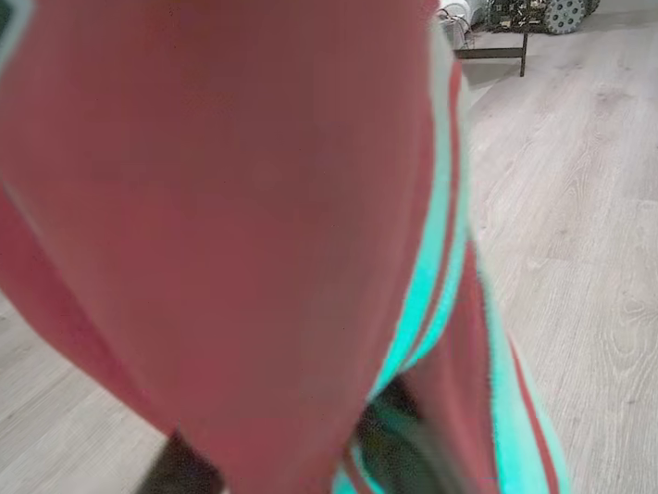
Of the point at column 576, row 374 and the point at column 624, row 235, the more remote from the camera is the point at column 624, row 235.
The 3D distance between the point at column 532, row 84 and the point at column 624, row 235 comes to 121.0 cm.
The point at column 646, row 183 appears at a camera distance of 119.4 cm.
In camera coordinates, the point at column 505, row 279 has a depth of 94.3 cm.
